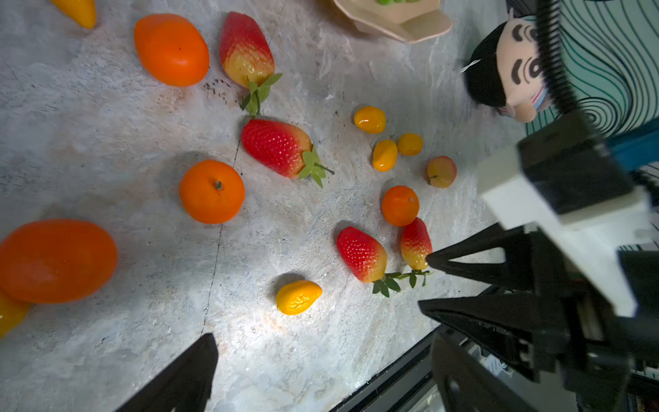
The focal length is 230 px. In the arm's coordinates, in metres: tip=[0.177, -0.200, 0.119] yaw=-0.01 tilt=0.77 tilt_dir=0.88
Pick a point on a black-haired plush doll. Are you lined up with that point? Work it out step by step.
Black-haired plush doll: pixel (502, 72)
Spot straight below the gripper: (253, 289)
Gap right in the picture ≈ 0.334 m
Gap up in the picture ≈ 0.264 m
Picture right, in the arm's axes = (cos(yaw), sin(yaw)) = (cos(-0.01), sin(-0.01)) = (1.000, -0.010)
Picture up, in the arm's axes = (-sin(yaw), cos(yaw)) = (0.010, 1.000)
Move = gap right × picture right + gap up × picture up = 0.334 × (1.000, -0.010) + 0.264 × (0.010, 1.000) = (0.337, 0.261) m
Goal = tip + move = (0.177, -0.200) + (0.337, 0.261) = (0.514, 0.061) m
Length of the move = √(0.337² + 0.261²) = 0.426 m
Lined up (within 0.02 m)? 0.426 ≥ 0.02, so no
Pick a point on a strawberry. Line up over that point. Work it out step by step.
Strawberry: pixel (275, 142)
Spot straight below the gripper: (253, 289)
Gap right in the picture ≈ 0.006 m
Gap up in the picture ≈ 0.108 m
Picture right, in the arm's axes = (cos(yaw), sin(yaw)) = (cos(-0.01), sin(-0.01)) = (1.000, -0.010)
Picture up, in the arm's axes = (-sin(yaw), cos(yaw)) = (0.010, 1.000)
Move = gap right × picture right + gap up × picture up = 0.006 × (1.000, -0.010) + 0.108 × (0.010, 1.000) = (0.007, 0.108) m
Goal = tip + move = (0.177, -0.200) + (0.007, 0.108) = (0.184, -0.092) m
Length of the move = √(0.007² + 0.108²) = 0.108 m
Already lined up (within 0.02 m)? 0.108 ≥ 0.02, so no
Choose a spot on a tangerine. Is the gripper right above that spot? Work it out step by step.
Tangerine: pixel (211, 187)
Spot straight below the gripper: (253, 289)
Gap right in the picture ≈ -0.038 m
Gap up in the picture ≈ 0.070 m
Picture right, in the arm's axes = (cos(yaw), sin(yaw)) = (cos(-0.01), sin(-0.01)) = (1.000, -0.010)
Picture up, in the arm's axes = (-sin(yaw), cos(yaw)) = (0.010, 1.000)
Move = gap right × picture right + gap up × picture up = -0.038 × (1.000, -0.010) + 0.070 × (0.010, 1.000) = (-0.037, 0.070) m
Goal = tip + move = (0.177, -0.200) + (-0.037, 0.070) = (0.140, -0.130) m
Length of the move = √((-0.037)² + 0.070²) = 0.079 m
Lined up (within 0.02 m)? 0.079 ≥ 0.02, so no
